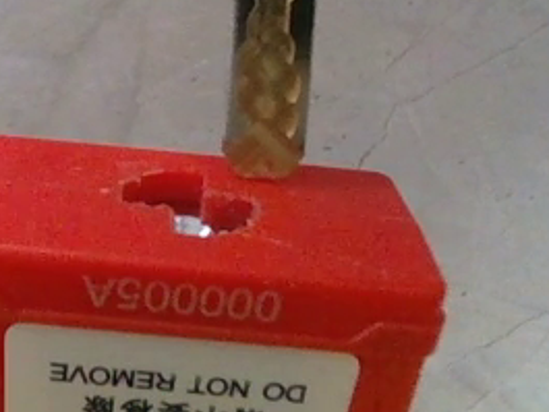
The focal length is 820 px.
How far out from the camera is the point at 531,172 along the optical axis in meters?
0.26

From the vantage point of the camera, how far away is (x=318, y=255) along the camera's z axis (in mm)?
63

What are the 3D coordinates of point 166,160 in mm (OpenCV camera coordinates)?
(-10, -4, 72)

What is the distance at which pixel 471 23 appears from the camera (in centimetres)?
29.4

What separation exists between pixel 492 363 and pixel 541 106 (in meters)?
0.09

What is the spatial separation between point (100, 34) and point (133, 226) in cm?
26.7

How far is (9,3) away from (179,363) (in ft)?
0.99

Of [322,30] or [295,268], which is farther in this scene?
[322,30]

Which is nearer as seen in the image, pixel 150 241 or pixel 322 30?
pixel 150 241

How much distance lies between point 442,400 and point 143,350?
18.2 centimetres

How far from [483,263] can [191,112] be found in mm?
109

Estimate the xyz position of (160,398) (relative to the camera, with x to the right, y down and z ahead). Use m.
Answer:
(-0.009, 0.015, 0.062)

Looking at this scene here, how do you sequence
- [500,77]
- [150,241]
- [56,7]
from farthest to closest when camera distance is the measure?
[56,7] → [500,77] → [150,241]

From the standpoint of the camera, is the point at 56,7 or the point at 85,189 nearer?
the point at 85,189

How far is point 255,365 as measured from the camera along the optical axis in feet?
0.20

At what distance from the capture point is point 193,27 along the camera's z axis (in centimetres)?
30.8

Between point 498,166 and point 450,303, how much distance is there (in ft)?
0.16

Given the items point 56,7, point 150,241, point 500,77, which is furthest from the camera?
point 56,7

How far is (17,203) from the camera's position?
0.202 feet

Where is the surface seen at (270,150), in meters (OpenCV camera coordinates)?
(0.000, -0.005, 0.071)

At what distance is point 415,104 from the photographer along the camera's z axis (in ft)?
0.92

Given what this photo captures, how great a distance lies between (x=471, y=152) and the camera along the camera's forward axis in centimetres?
26.8

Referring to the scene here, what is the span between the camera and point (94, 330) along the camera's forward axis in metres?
0.06
